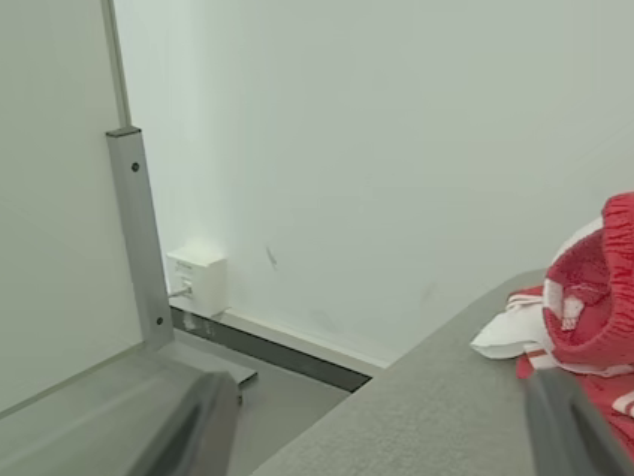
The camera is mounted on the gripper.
1. Report the depth value at pixel (536, 249).
(1) 80.7 centimeters (2) 291.0 centimeters (3) 189.8 centimeters (4) 123.8 centimeters
1
2. how far is pixel (172, 98) from pixel (462, 306) in real life
(1) 9.2 centimeters (2) 29.0 centimeters (3) 51.6 centimeters (4) 16.3 centimeters
3
3. Depth ordering question: pixel (210, 343) in front of pixel (604, 135) relative to the camera?
(1) Yes (2) No
2
4. At what distance from the camera does pixel (567, 116) appear?
(1) 15.7 centimeters (2) 75.3 centimeters (3) 34.4 centimeters (4) 7.2 centimeters
2
